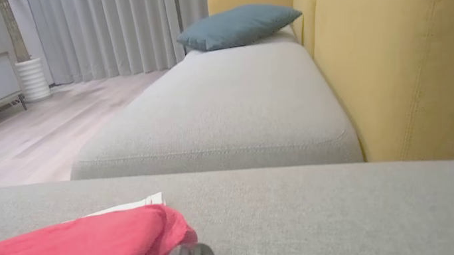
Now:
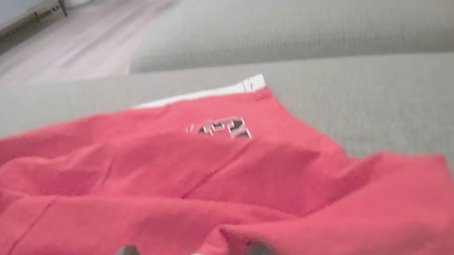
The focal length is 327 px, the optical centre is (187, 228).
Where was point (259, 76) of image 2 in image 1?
[158, 194]
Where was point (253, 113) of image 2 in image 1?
[147, 230]
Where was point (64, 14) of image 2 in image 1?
[23, 107]
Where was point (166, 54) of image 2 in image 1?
[103, 159]
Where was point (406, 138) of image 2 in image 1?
[260, 250]
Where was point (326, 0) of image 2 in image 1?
[234, 117]
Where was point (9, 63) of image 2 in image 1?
out of view
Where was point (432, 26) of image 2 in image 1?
[315, 137]
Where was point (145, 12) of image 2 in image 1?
[99, 107]
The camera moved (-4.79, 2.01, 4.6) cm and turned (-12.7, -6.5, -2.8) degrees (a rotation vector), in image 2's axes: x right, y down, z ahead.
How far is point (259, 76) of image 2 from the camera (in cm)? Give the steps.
Same point in image 1: (158, 194)
Lens distortion: small
With the camera's turn undone = (158, 194) rotated by (12.7, 6.5, 2.8) degrees = (198, 117)
Shift in x = 198 - 259 = -61 px
Pixels from centre = 198 - 187 = 11 px
Depth = (focal length * move right - pixels from centre * move ahead) / shift = (327 * (-4.79) - 11 * 4.6) / (-61) = (-1566.33 - 50.6) / (-61) = -1616.93 / (-61) = 26.5 cm
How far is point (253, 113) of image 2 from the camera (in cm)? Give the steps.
Same point in image 1: (147, 230)
Lens distortion: small
With the camera's turn undone = (147, 230) rotated by (12.7, 6.5, 2.8) degrees = (186, 156)
Shift in x = 186 - 253 = -67 px
Pixels from centre = 186 - 187 = -1 px
Depth = (focal length * move right - pixels from centre * move ahead) / shift = (327 * (-4.79) - (-1) * 4.6) / (-67) = (-1566.33 - (-4.6)) / (-67) = -1561.73 / (-67) = 23.3 cm
